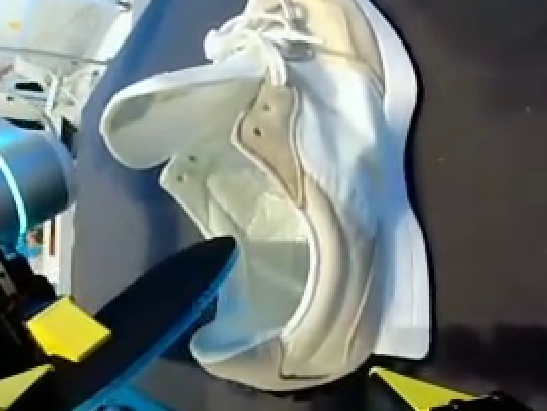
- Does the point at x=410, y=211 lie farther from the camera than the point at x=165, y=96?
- Yes.
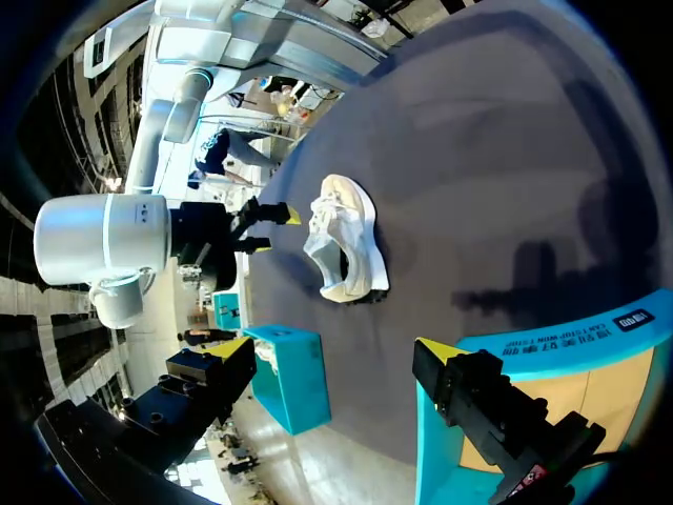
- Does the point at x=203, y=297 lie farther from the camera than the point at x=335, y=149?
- Yes.
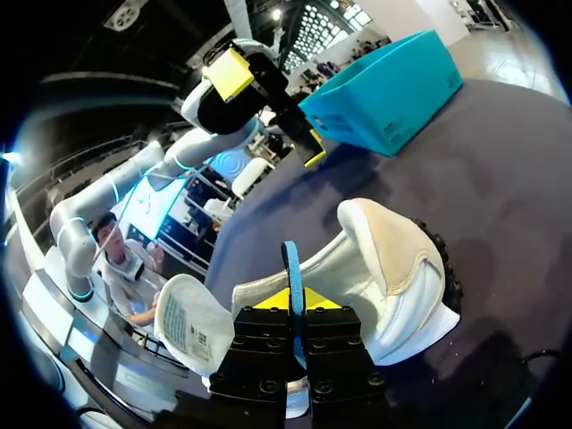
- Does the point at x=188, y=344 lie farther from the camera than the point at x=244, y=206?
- No.
